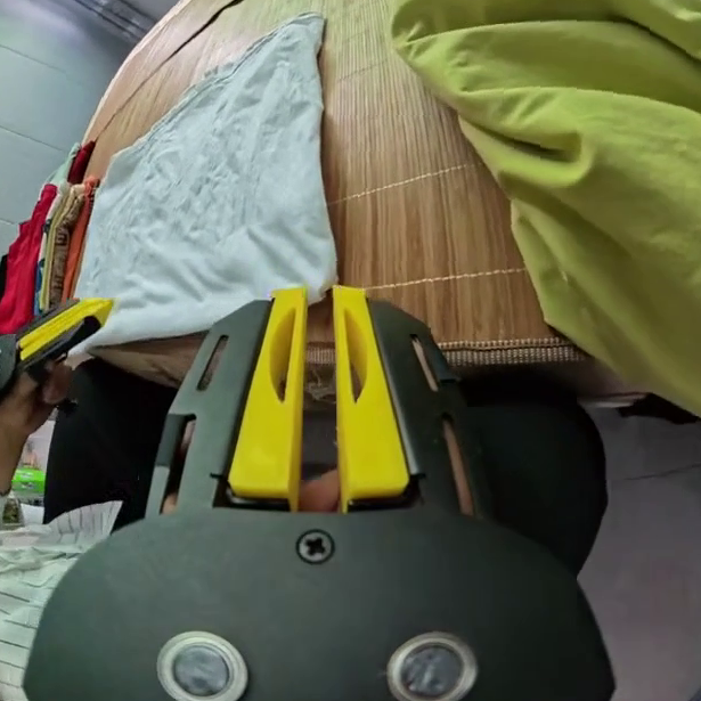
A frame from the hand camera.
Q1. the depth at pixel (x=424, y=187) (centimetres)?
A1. Around 17.6 centimetres

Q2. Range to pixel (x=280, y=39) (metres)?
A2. Around 0.240 metres

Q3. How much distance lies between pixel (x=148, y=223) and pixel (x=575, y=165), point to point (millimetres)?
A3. Around 431 millimetres

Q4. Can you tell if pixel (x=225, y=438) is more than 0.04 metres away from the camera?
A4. Yes

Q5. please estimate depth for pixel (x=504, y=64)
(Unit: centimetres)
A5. Around 10.5 centimetres

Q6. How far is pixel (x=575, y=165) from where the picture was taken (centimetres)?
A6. Around 8.5 centimetres

